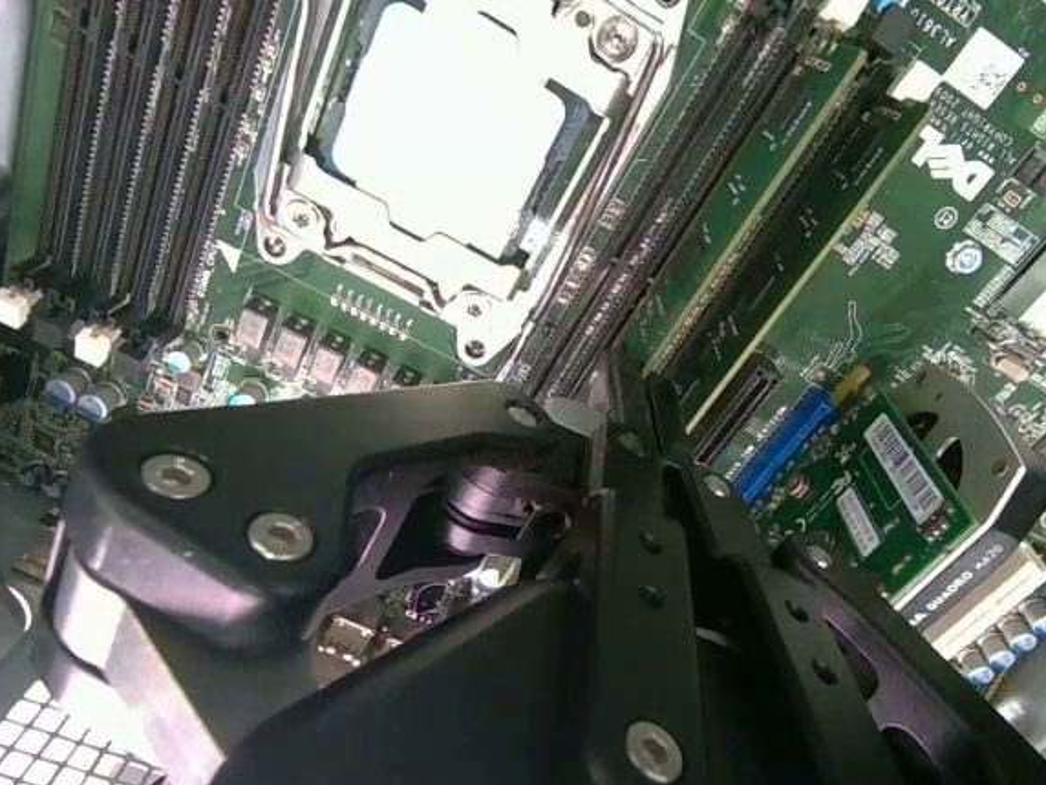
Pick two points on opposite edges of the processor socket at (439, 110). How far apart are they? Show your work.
Real size ≈ 6.7 cm
Edge pixels: (326, 51), (603, 197)
Apparent size = sqrt((603 - 326)^2 + (197 - 51)^2) = 313 px
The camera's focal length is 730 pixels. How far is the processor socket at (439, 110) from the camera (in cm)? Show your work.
Distance from the camera = focal length * real size / apparent size = 730 * 6.7 / 313 = 15.6 cm
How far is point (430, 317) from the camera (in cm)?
19.0
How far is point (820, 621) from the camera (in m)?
0.098
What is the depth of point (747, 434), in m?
0.204
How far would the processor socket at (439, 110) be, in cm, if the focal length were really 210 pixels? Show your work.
Distance from the camera = focal length * real size / apparent size = 210 * 6.7 / 313 = 4.5 cm
